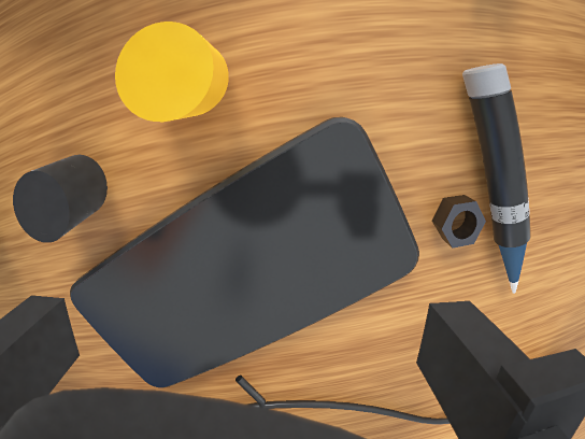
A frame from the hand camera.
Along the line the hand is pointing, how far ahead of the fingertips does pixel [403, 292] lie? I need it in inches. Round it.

2 inches

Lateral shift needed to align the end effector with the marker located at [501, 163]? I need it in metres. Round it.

Right by 0.10 metres

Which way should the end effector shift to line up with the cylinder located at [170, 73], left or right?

Left

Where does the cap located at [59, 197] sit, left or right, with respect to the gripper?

Left

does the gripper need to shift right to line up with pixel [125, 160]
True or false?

False

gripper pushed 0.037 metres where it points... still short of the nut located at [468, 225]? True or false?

True

